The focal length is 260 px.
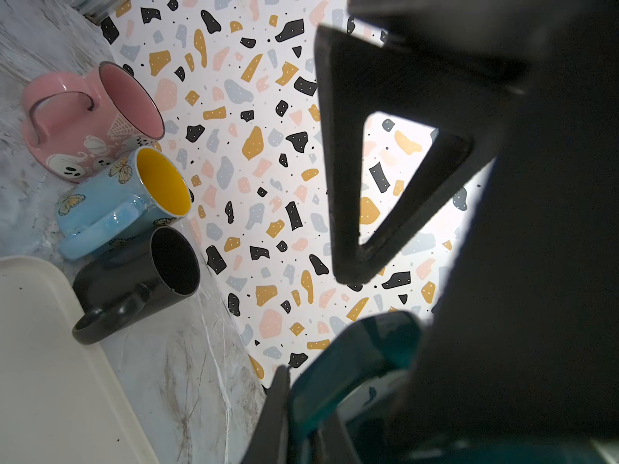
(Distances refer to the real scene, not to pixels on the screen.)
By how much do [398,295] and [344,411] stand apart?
49.9 cm

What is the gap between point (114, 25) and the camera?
52.0cm

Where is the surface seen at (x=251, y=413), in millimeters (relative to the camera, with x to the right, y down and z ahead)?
(-106, 307, 471)

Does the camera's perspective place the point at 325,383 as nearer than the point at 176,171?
Yes

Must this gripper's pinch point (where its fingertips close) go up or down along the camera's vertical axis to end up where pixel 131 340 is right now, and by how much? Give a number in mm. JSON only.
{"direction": "down", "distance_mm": 71}

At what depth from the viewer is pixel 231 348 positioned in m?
0.486

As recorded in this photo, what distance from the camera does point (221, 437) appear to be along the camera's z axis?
37.7 centimetres

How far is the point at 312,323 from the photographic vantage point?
0.559m

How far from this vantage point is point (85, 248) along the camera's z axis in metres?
0.231

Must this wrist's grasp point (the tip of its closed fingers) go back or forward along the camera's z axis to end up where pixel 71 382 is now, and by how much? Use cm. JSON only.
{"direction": "forward", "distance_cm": 13.3}

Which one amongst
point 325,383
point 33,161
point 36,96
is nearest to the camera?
point 325,383

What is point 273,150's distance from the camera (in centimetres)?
52.6

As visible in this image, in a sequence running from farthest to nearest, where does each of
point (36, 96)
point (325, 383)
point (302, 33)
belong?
point (302, 33)
point (36, 96)
point (325, 383)

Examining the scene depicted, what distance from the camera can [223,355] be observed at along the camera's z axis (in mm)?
456

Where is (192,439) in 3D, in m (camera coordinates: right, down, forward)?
(-0.150, 0.248, 0.329)

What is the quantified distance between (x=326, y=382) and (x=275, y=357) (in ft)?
1.828

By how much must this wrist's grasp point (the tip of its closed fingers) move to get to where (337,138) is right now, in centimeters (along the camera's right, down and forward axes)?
(1.2, -7.3, -2.3)

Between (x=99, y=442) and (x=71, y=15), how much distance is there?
1.992ft

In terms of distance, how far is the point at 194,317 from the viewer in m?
0.424

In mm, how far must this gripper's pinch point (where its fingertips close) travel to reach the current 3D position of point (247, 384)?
465

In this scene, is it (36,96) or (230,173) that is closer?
(36,96)

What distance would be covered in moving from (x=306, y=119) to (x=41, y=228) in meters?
0.424

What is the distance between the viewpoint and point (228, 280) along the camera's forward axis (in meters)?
0.562

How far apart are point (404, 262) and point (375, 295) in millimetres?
86

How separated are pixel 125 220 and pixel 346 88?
25.1cm

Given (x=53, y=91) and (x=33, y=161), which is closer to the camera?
(x=53, y=91)

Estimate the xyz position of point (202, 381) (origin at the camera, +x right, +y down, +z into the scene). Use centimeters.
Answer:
(-16.1, 21.0, 38.8)
